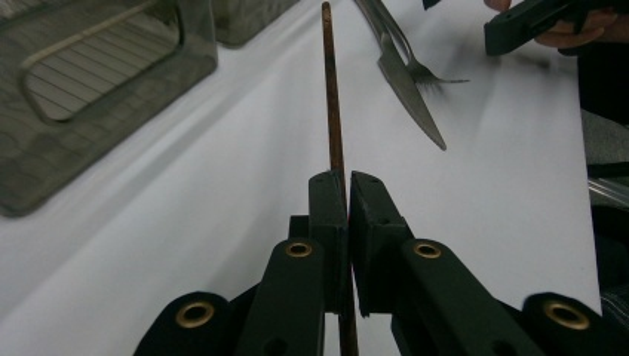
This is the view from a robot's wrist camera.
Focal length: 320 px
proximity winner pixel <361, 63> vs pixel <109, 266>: pixel <109, 266>
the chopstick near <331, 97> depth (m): 0.139
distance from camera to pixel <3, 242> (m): 0.139
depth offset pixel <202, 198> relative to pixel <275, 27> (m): -0.104
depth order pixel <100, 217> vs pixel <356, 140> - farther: pixel <356, 140>
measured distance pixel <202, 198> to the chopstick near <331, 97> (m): 0.084
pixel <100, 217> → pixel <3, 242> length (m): 0.037
